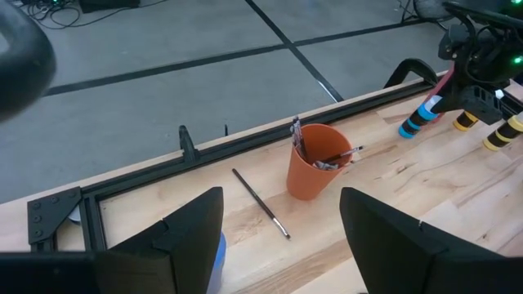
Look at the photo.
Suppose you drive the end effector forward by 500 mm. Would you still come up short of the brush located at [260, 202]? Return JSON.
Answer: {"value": false}
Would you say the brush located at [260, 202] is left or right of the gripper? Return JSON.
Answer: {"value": "left"}
